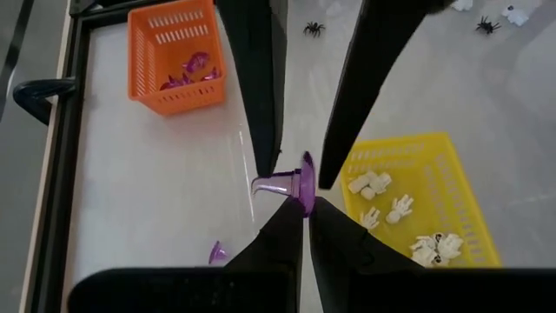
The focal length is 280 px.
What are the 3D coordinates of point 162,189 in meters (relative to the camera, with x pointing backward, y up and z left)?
(-0.322, -0.035, 0.135)

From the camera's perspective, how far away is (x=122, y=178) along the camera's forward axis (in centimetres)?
33.1

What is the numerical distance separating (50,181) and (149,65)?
18.5 cm

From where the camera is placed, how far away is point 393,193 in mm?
300

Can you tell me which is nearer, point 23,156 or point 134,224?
point 134,224

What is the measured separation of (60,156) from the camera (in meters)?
0.34

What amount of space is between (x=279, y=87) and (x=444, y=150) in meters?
0.24

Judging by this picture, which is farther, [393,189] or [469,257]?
[393,189]

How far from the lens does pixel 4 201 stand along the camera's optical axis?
124.2 cm

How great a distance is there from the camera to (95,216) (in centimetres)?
31.4

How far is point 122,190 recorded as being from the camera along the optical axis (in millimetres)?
324

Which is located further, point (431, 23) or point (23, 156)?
point (23, 156)

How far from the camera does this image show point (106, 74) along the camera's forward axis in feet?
1.31

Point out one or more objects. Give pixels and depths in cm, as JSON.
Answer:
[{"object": "orange basket", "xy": [174, 56], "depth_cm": 40.6}, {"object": "purple trinket", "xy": [287, 183], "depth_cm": 10.2}]

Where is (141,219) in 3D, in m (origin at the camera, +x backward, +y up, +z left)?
(-0.309, -0.067, 0.154)

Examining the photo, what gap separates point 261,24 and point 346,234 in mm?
61

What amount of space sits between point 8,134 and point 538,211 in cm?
197.0

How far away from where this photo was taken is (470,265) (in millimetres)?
247
